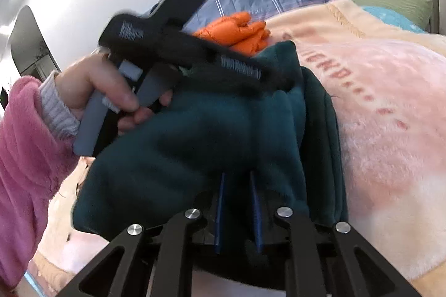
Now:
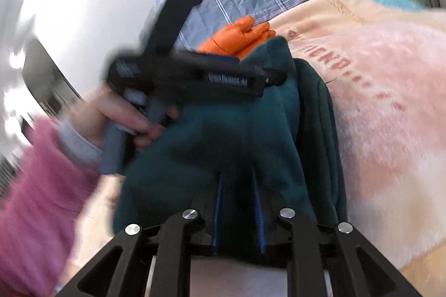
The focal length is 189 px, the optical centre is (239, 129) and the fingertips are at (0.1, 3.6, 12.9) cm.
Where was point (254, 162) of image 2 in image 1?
[255, 162]
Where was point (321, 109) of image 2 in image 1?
[328, 120]
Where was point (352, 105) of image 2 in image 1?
[351, 118]
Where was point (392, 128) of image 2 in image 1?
[394, 145]
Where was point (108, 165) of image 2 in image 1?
[82, 143]
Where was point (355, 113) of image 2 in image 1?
[354, 126]
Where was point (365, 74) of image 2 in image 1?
[367, 86]
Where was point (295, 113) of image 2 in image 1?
[301, 120]
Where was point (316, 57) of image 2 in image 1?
[315, 63]
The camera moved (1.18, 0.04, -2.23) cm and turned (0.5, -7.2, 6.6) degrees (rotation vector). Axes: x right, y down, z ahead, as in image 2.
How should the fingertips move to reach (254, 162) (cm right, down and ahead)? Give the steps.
Match in image 1: (255, 162)
Lens distortion: small
Without the rotation = (255, 162) rotated by (-0.5, 7.2, -6.6) degrees = (283, 161)
Shift in x = 283 - 254 = 29 px
Pixels from centre = 283 - 239 = 44 px
Depth = (focal length × move right - pixels from centre × move ahead) / shift = (189 × 1.18 - 44 × (-2.23)) / 29 = (223.02 - (-98.12)) / 29 = 321.14 / 29 = 11.1 cm
Right of the camera = (x - centre x) × depth / focal length = (254 - 239) × 11.1 / 189 = 0.9 cm
Down from the camera = (y - centre y) × depth / focal length = (162 - 129) × 11.1 / 189 = 1.9 cm
From the fingertips = (right, down, depth) - fingertips = (0.9, 1.9, 11.1) - (0.1, 3.6, 12.9) = (0.8, -1.7, -1.8) cm
Between the fingers? no
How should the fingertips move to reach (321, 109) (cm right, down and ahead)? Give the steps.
Match in image 1: (328, 120)
Lens distortion: small
Without the rotation = (328, 120) rotated by (-0.5, 7.2, -6.6) degrees = (357, 109)
Shift in x = 357 - 321 = 36 px
Pixels from centre = 357 - 239 = 118 px
Depth = (focal length × move right - pixels from centre × move ahead) / shift = (189 × 1.18 - 118 × (-2.23)) / 36 = (223.02 - (-263.14)) / 36 = 486.16 / 36 = 13.5 cm
Right of the camera ≈ 6.3 cm
Down from the camera ≈ -1.5 cm
From the fingertips = (right, down, depth) - fingertips = (6.3, -1.5, 13.5) - (0.1, 3.6, 12.9) = (6.2, -5.1, 0.6) cm
Between the fingers? no
